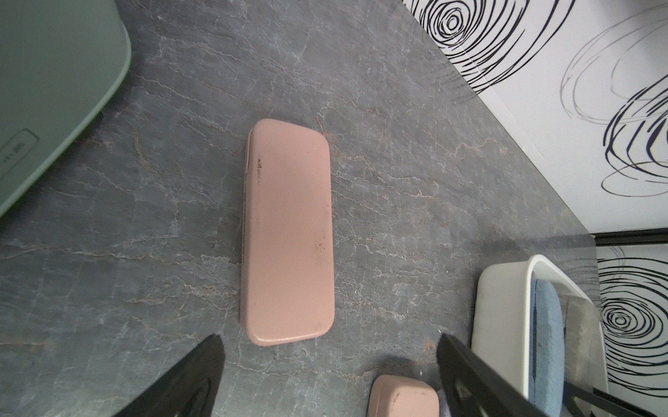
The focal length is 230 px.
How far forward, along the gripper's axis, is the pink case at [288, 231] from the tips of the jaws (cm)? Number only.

9.4

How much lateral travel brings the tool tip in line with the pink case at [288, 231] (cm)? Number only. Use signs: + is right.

-3.3

